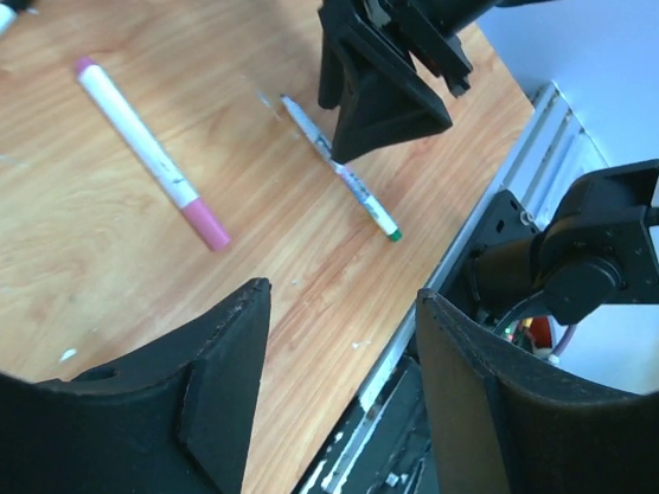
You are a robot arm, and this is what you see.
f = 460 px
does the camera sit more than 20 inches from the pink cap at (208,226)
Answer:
No.
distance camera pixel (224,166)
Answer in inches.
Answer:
Approx. 11.2 inches.
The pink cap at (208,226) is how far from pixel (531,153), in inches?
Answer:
Approx. 14.6 inches.
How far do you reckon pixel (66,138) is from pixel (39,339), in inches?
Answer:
Approx. 4.0 inches.
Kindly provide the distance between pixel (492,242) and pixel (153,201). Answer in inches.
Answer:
Approx. 11.0 inches.
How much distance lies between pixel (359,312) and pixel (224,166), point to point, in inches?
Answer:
Approx. 5.1 inches.
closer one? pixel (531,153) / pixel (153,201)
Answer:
Pixel (153,201).
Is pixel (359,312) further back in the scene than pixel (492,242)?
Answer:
No.
